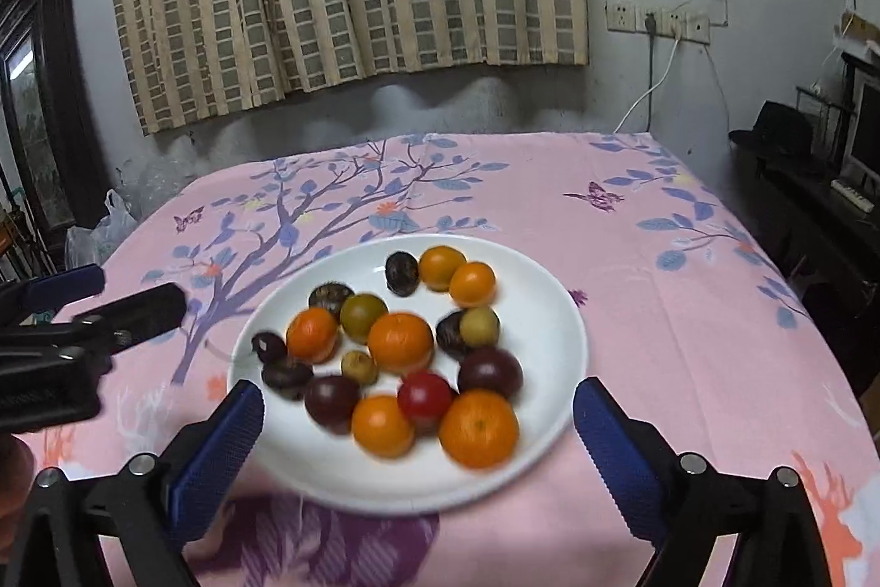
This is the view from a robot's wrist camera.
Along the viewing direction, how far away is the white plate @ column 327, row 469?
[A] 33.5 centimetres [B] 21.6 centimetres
[B] 21.6 centimetres
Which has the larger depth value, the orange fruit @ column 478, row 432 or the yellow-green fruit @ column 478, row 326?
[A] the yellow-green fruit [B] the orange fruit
[A] the yellow-green fruit
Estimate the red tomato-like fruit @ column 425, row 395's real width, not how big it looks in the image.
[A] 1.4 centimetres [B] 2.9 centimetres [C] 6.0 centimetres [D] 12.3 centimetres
[B] 2.9 centimetres
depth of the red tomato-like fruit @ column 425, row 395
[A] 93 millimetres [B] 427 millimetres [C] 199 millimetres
[C] 199 millimetres
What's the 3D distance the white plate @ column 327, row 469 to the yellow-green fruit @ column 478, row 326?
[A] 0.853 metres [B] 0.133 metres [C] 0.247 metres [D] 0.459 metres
[B] 0.133 metres
